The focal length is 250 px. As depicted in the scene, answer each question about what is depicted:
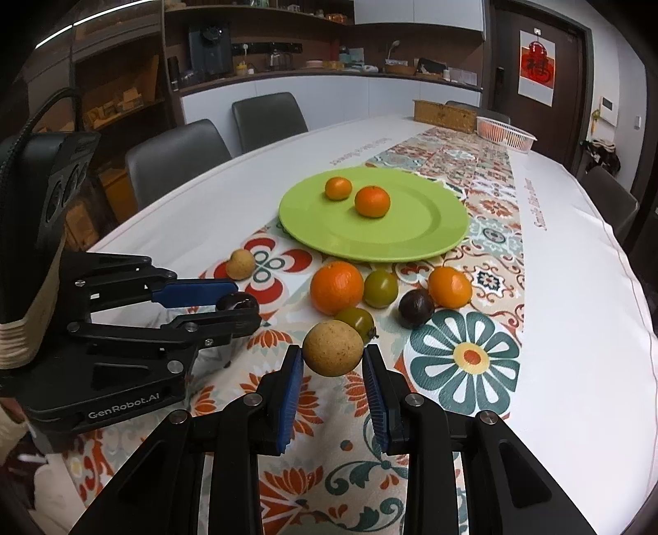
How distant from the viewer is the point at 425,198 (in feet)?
0.98

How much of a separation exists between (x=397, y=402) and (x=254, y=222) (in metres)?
0.27

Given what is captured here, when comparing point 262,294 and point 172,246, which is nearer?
point 262,294

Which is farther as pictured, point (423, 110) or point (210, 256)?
point (423, 110)

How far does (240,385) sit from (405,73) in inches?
88.13

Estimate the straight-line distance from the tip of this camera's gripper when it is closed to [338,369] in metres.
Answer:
0.02

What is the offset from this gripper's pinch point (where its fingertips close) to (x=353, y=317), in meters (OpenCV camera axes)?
(0.012, -0.015, 0.030)

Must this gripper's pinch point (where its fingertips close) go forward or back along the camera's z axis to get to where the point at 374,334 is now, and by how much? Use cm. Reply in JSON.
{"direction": "forward", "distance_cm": 2.6}

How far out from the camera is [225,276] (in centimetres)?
22.7

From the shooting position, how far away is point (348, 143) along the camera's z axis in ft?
1.78

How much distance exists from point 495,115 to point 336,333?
54.28 inches

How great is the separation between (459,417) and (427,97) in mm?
2079

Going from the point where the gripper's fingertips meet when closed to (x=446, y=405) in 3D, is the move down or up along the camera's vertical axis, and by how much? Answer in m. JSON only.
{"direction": "down", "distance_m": 0.040}

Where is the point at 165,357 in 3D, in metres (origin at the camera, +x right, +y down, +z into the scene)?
(-0.068, 0.030, 0.084)

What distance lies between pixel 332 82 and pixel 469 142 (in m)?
1.11

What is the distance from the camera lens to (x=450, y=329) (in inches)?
6.90

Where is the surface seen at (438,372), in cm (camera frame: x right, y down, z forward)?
(7.0, 5.9, 15.2)

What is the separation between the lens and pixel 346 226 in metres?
0.27

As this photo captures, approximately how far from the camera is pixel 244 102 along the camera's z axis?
84.7cm

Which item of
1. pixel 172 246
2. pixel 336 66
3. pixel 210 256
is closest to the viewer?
pixel 210 256

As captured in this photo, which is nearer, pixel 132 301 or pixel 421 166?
pixel 132 301

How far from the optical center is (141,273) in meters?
0.12

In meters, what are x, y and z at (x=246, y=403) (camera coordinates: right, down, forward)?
(-0.029, 0.040, 0.075)

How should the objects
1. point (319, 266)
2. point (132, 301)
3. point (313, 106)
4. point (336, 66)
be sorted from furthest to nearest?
1. point (336, 66)
2. point (313, 106)
3. point (319, 266)
4. point (132, 301)

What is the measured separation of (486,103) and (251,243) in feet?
7.13

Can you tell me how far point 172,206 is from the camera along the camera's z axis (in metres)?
0.36

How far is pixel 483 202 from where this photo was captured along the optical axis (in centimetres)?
32.0
